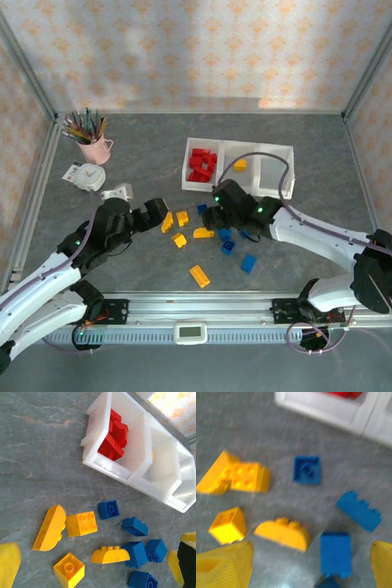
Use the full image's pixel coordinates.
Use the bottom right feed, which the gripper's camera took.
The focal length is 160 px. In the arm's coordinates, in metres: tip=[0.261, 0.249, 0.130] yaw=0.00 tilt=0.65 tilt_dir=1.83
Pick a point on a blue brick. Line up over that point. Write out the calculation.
Blue brick: pixel (335, 553)
Spot straight below the gripper: (326, 533)
Gap right in the image ≈ 0.010 m
Gap up in the image ≈ -0.020 m
Image right, in the arm's axes = (cos(yaw), sin(yaw)) = (cos(0.00), sin(0.00)) = (1.000, 0.000)
Image up, in the arm's axes = (-sin(yaw), cos(yaw)) = (0.000, 1.000)
Move = gap right × image right + gap up × image up = 0.010 × (1.000, 0.000) + (-0.020) × (0.000, 1.000) = (0.010, -0.020) m
Goal = tip + move = (0.261, 0.249) + (0.010, -0.020) = (0.271, 0.229) m
Length of the move = √(0.010² + (-0.020)²) = 0.022 m
Lined up before moving (within 0.02 m)? 0.022 ≥ 0.02, so no
